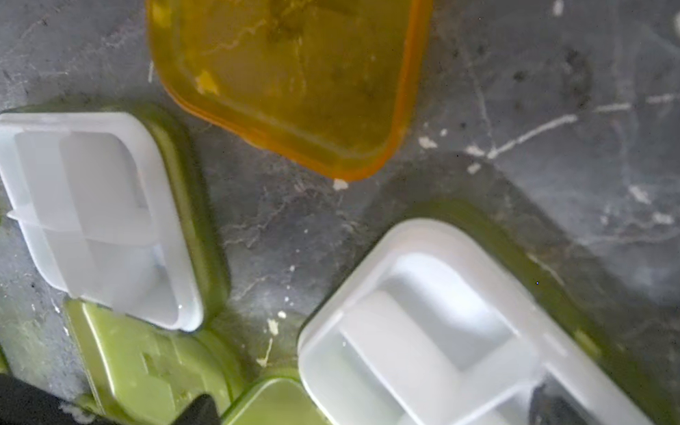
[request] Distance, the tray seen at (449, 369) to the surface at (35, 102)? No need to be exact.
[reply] 18 cm
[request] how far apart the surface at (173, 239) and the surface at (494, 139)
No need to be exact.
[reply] 10 cm
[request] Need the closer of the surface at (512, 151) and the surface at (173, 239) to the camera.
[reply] the surface at (512, 151)
